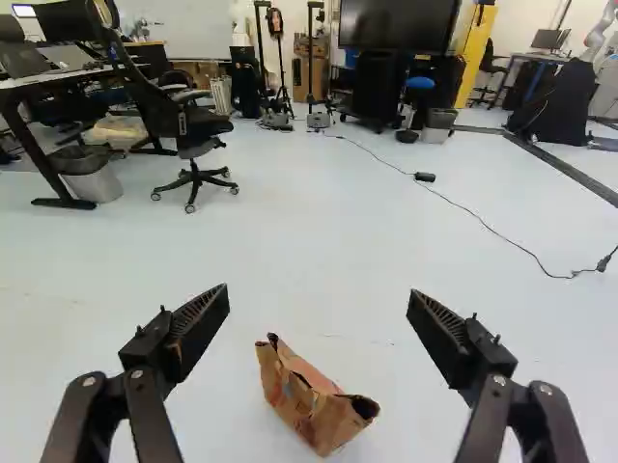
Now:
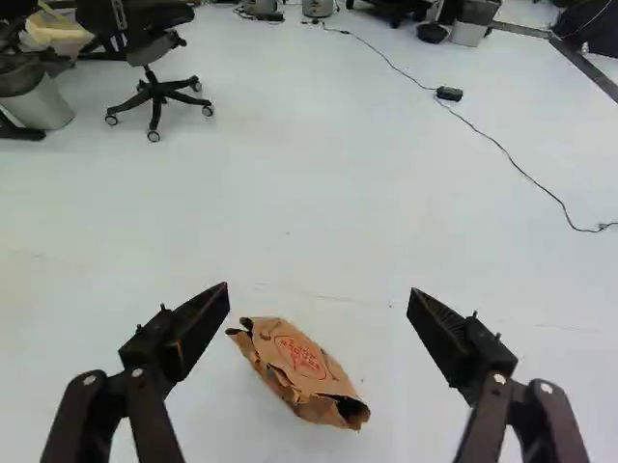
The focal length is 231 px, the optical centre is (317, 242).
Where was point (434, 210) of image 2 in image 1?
[423, 263]
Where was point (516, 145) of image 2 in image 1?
[485, 212]
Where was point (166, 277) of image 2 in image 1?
hidden
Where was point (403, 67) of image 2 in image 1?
[386, 159]
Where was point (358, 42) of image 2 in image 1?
[350, 144]
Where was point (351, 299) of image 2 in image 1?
[358, 339]
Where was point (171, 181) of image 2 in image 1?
[201, 242]
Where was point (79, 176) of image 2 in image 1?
[124, 237]
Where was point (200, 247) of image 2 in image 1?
hidden
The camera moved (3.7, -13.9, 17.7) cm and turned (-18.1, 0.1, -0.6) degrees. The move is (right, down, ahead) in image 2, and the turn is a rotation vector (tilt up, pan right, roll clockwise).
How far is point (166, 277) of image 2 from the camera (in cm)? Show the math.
Match in image 1: hidden, so can't triangulate
Depth ≈ 95.0 cm
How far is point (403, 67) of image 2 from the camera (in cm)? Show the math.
Match in image 1: (386, 159)
Lens distortion: small
With the camera's turn undone = (386, 159) rotated by (18.1, -0.1, 0.6) degrees = (400, 63)
Disparity in y = 63 − 67 = -4 px, too small to triangulate
Depth ≈ 204.2 cm
